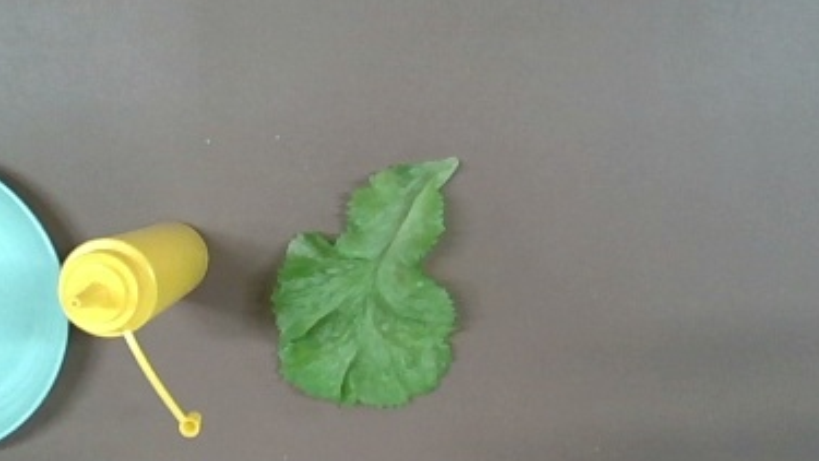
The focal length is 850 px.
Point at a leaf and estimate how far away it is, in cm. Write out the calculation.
Location: (368, 296)
Opposite edges: (364, 180), (364, 405)
Size in pixels = 405 - 180 = 225 px
Real size ≈ 14.4 cm
Distance from the camera = focal length × real size / size in pixels = 850 × 14.4 / 225 = 54.4 cm
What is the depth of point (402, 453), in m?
0.558
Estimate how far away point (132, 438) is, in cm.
56.1
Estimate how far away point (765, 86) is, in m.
0.511
